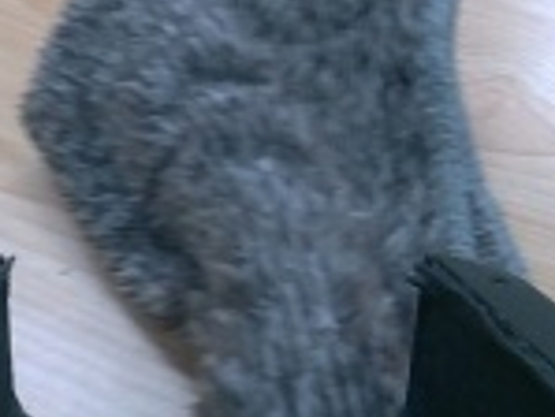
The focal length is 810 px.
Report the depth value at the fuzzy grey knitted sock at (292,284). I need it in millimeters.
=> 146 millimeters
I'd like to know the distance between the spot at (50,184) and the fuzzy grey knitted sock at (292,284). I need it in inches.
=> 3 inches
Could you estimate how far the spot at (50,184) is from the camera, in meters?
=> 0.20 meters
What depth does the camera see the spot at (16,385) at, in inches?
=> 7 inches
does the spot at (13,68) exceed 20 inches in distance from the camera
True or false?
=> false
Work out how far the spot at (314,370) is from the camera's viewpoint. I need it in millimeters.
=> 131 millimeters
